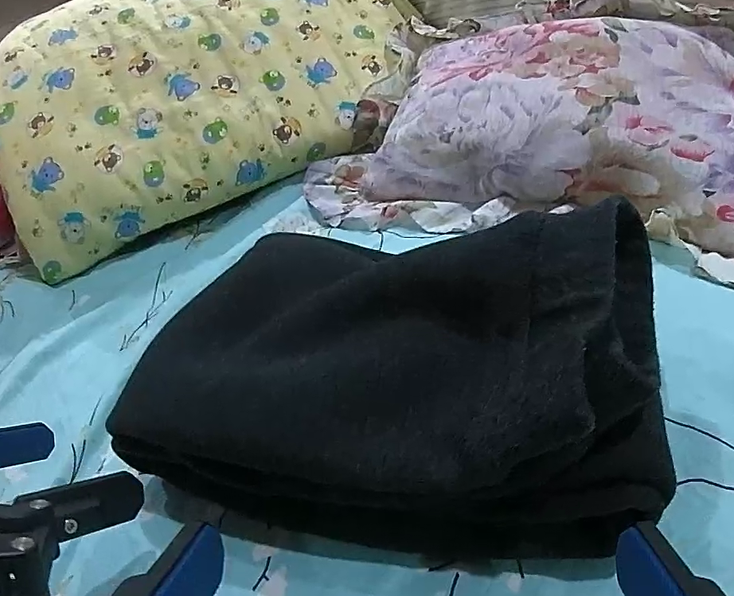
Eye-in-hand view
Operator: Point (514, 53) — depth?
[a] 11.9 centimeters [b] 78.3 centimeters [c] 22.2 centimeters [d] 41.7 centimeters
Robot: d
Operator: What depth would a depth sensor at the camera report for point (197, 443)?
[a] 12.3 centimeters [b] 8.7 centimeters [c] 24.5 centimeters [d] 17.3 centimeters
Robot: d
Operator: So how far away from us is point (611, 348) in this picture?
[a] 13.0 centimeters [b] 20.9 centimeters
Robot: a
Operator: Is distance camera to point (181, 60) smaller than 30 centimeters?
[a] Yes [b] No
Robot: b
